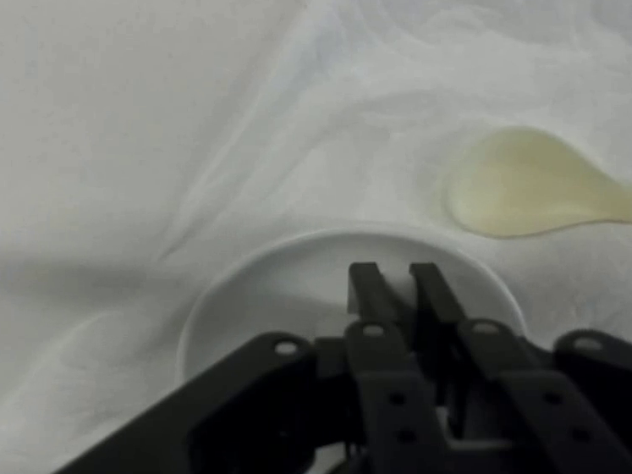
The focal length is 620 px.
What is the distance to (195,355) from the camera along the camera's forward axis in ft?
0.73

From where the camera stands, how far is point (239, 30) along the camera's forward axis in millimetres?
175

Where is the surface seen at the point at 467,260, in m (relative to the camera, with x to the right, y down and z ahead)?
(0.049, 0.007, 0.204)

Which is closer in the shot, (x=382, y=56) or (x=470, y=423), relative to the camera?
(x=470, y=423)

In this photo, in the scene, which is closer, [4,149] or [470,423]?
[470,423]

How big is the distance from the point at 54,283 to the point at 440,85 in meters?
0.14

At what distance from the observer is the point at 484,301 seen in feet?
0.68

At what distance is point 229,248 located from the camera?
0.678ft

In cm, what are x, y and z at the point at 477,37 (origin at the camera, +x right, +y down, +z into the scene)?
(4.5, -5.6, 17.6)

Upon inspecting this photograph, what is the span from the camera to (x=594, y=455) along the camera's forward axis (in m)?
0.09

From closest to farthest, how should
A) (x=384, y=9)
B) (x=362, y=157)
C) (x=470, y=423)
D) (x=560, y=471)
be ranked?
(x=560, y=471)
(x=470, y=423)
(x=384, y=9)
(x=362, y=157)

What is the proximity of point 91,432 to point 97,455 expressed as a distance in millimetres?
170

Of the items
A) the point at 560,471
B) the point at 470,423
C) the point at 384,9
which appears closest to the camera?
the point at 560,471

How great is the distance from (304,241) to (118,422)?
4.32 inches

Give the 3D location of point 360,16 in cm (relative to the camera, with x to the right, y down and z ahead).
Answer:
(1.2, -6.2, 17.3)

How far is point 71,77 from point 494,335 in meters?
0.14

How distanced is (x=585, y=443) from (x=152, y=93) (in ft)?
0.48

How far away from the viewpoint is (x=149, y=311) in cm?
21.8

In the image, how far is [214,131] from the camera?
18.8 centimetres

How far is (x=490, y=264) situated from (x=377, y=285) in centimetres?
7.3

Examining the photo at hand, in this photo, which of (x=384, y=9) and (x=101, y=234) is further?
(x=101, y=234)

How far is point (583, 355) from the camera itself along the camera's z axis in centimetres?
12.0

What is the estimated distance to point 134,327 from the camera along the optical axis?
221 mm
